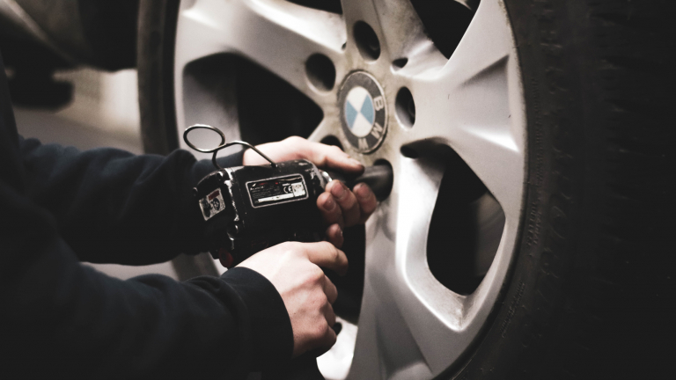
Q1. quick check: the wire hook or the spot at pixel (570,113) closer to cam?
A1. the spot at pixel (570,113)

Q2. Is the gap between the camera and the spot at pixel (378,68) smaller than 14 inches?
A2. nope

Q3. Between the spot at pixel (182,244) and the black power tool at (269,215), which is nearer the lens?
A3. the black power tool at (269,215)

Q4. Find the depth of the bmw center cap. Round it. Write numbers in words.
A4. twenty-six inches

